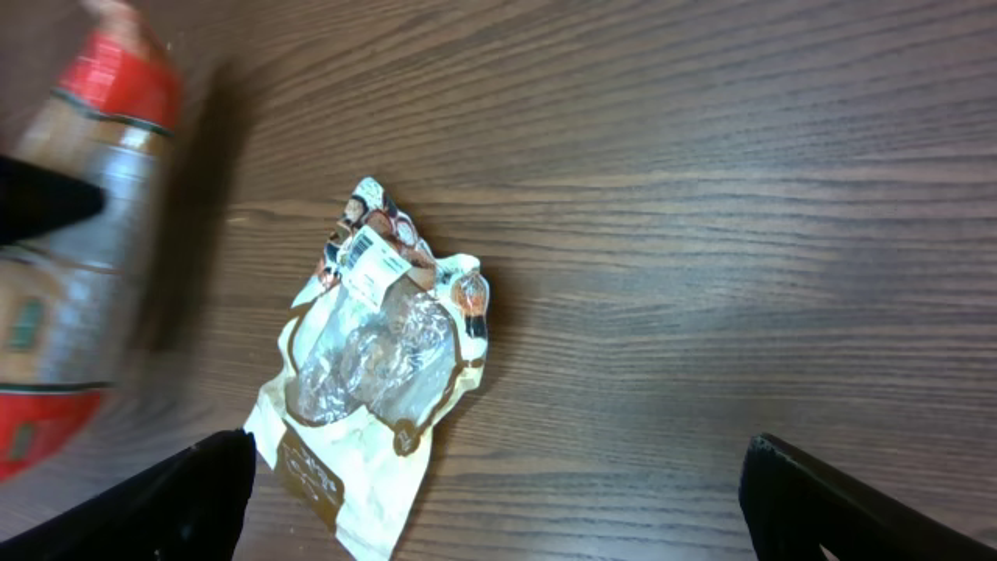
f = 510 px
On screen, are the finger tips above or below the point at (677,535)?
above
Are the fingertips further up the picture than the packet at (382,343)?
no
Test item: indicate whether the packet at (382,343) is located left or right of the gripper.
left
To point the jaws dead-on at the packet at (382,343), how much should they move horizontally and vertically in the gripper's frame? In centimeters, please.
left by 6.9; down by 9.2
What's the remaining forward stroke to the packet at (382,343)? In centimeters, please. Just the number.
19.0
